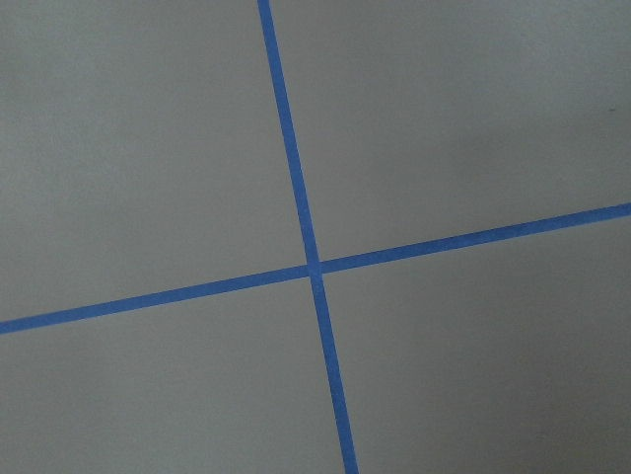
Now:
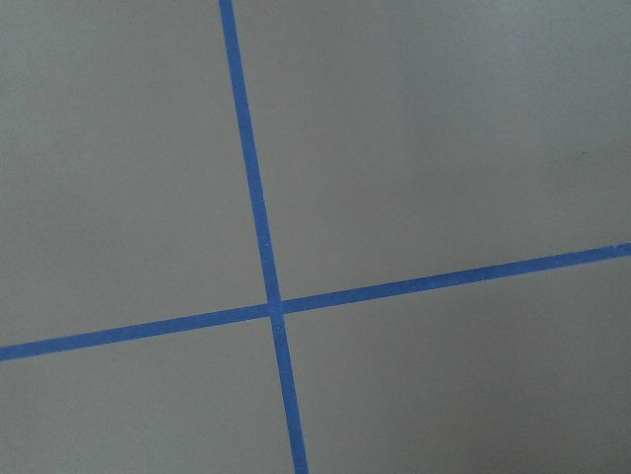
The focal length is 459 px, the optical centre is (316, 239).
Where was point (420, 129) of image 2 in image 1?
[446, 97]
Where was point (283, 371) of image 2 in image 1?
[323, 327]
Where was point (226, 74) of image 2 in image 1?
[264, 59]
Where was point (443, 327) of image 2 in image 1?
[476, 283]
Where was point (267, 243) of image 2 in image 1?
[305, 209]
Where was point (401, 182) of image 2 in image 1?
[430, 147]
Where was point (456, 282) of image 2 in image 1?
[488, 240]
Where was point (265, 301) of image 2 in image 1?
[305, 263]
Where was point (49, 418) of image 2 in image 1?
[116, 371]
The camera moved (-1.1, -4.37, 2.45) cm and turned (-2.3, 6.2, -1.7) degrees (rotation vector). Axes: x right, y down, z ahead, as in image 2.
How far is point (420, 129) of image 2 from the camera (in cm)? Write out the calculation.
Same point in image 1: (446, 97)
Lens distortion: small
Without the rotation = (446, 97) rotated by (2.3, -6.2, 1.7) degrees = (399, 84)
Disparity in y = 84 - 129 = -45 px
Pixels from centre = 84 - 239 = -155 px
Depth = (focal length · move down - pixels from centre · move ahead) / disparity = (459 · (-4.37) - (-155) · 2.45) / (-45) = (-2005.83 - (-379.75)) / (-45) = -1626.08 / (-45) = 36.1 cm
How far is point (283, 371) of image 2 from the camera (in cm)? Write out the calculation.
Same point in image 1: (323, 327)
Lens distortion: small
Without the rotation = (323, 327) rotated by (2.3, -6.2, 1.7) degrees = (271, 308)
Disparity in y = 308 - 371 = -63 px
Pixels from centre = 308 - 239 = 69 px
Depth = (focal length · move down - pixels from centre · move ahead) / disparity = (459 · (-4.37) - 69 · 2.45) / (-63) = (-2005.83 - 169.05) / (-63) = -2174.88 / (-63) = 34.5 cm
